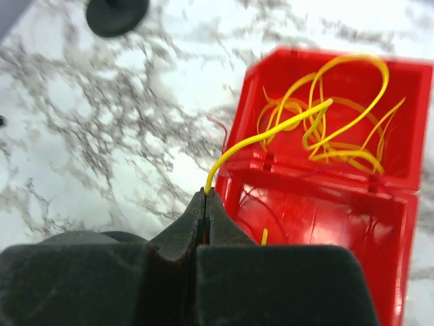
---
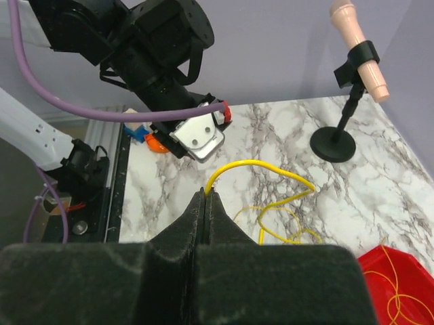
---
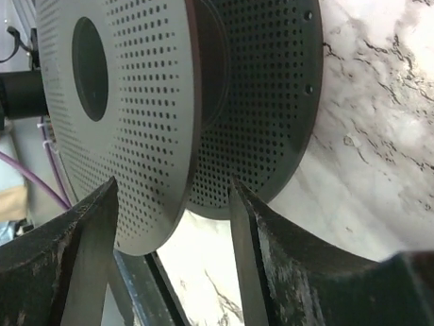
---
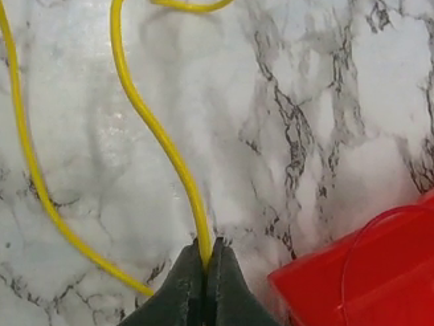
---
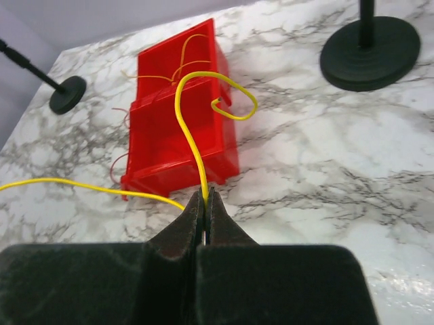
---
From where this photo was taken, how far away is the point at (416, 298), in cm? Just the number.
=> 22.5
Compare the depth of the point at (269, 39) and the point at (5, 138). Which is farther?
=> point at (5, 138)
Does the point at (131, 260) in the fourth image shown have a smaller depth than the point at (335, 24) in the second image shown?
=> Yes.
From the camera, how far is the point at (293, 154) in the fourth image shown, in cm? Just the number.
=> 21.9
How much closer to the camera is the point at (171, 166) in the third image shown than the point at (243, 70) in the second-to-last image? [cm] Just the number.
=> 8.1
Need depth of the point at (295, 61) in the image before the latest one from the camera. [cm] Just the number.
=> 22.4
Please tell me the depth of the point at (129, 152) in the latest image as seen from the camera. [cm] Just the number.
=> 39.9
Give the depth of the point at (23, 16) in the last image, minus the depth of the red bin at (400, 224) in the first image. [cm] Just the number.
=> 51.4
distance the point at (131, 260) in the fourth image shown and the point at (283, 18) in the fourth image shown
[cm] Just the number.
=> 11.9
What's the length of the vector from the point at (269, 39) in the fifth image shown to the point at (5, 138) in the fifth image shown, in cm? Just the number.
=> 73.5
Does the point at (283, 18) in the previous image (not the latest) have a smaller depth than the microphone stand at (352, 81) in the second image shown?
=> Yes.
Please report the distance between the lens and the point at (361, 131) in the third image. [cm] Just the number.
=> 14.8
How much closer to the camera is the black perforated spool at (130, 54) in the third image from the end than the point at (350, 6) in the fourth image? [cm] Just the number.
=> 9.0
